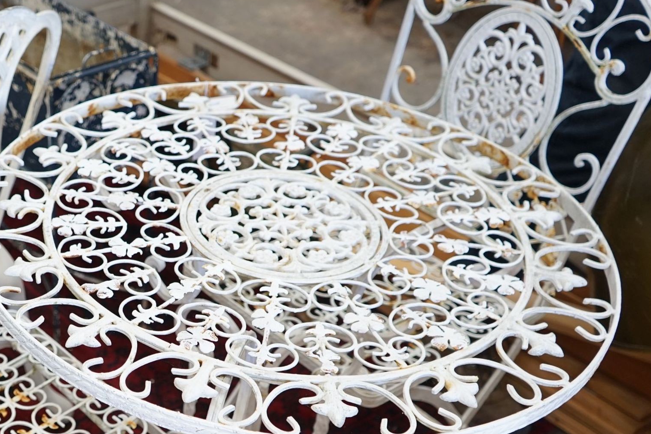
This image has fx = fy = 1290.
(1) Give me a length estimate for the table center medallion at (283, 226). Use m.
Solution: 0.21 metres
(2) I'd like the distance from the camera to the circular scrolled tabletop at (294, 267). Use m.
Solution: 1.29 metres
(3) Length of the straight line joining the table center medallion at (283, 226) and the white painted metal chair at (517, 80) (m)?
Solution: 0.48 metres
